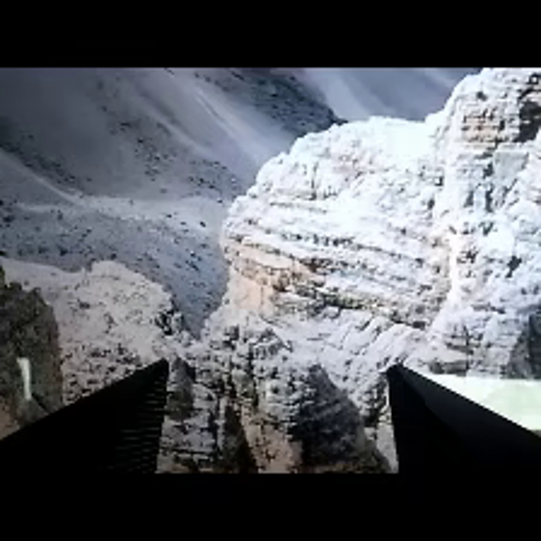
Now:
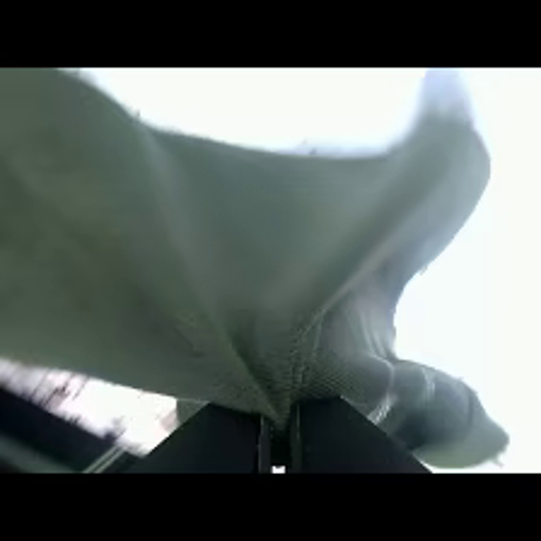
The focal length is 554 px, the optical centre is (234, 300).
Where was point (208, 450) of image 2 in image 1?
on the gripper
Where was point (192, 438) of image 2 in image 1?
on the gripper
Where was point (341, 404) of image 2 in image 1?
on the gripper
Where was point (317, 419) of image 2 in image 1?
on the gripper
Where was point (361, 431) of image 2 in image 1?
on the gripper
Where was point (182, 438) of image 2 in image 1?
on the gripper
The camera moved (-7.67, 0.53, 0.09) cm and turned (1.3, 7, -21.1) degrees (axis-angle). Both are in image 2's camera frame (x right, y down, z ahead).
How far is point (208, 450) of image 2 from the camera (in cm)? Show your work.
Match in image 1: it moves with the camera, so can't triangulate
Depth ~ 10.6 cm
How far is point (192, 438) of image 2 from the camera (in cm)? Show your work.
Match in image 1: it moves with the camera, so can't triangulate
Depth ~ 11.2 cm
